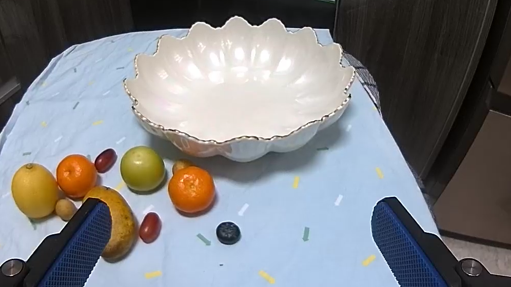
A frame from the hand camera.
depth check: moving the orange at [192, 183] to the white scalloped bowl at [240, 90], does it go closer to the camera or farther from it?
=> farther
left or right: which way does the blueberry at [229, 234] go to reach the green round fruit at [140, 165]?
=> left
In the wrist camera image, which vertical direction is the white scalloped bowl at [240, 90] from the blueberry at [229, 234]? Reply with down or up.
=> up
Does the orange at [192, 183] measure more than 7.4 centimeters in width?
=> no
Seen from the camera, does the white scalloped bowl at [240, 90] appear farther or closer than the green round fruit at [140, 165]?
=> farther
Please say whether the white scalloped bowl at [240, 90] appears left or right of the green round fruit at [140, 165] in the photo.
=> right
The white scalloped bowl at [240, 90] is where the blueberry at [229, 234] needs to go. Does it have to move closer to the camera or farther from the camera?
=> farther
